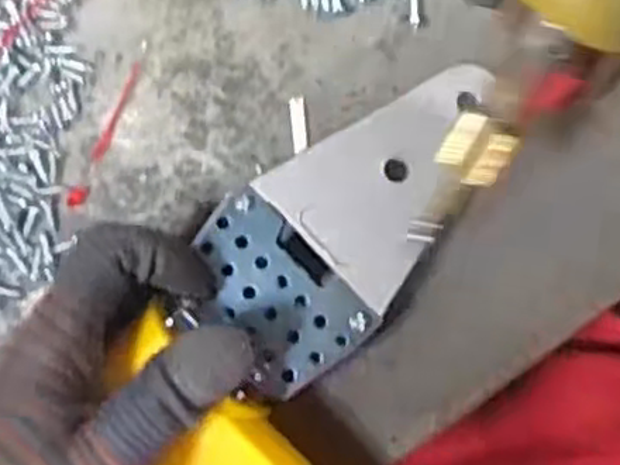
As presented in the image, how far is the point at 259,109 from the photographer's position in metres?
0.366

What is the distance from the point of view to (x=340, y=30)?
14.20 inches

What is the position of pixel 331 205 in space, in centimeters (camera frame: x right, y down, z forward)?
(0.8, -1.0, 34.2)

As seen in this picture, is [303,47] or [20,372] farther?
[303,47]

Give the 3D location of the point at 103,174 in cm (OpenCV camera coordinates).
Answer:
(-8.2, -2.4, 37.6)

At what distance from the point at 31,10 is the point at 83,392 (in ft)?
0.516

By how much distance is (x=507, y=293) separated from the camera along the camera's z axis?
35.2 cm

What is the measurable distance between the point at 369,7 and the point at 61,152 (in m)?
0.136

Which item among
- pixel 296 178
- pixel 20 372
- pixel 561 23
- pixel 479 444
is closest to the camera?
pixel 561 23

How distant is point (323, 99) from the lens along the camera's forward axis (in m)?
0.362

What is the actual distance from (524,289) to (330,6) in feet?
0.433

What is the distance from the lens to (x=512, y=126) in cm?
27.8

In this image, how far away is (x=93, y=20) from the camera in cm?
37.4

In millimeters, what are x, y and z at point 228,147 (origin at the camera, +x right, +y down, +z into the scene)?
(-32, -34, 367)

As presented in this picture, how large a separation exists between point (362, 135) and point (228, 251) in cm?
6.4

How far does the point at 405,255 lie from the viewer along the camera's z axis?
34.0 centimetres

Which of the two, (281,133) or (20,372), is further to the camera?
(281,133)

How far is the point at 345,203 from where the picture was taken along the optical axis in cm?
34.2

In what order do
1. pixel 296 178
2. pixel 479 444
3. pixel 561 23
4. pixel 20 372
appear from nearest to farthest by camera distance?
pixel 561 23
pixel 20 372
pixel 296 178
pixel 479 444

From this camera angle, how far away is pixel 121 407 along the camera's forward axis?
0.306 meters

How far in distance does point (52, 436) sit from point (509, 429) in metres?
0.276

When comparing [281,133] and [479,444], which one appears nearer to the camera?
[281,133]
